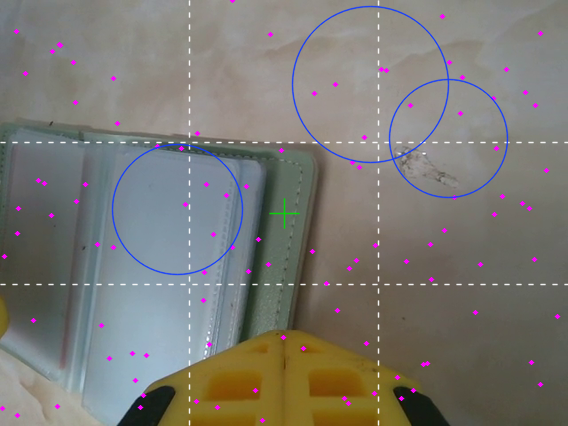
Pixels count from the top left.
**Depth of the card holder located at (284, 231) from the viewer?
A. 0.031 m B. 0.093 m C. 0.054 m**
B

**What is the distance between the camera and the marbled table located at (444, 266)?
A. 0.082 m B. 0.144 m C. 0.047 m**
A

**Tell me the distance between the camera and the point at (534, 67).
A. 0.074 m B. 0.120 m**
A

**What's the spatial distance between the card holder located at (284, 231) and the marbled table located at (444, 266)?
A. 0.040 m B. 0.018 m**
A

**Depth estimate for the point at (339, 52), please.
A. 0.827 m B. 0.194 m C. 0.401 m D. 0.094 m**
D

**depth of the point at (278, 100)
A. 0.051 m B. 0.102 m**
B

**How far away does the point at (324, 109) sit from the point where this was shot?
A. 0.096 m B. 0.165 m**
A

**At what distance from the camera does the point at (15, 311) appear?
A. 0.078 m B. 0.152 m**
B

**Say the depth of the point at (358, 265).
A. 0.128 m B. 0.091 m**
B

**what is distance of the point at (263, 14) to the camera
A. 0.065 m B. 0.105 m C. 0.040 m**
B

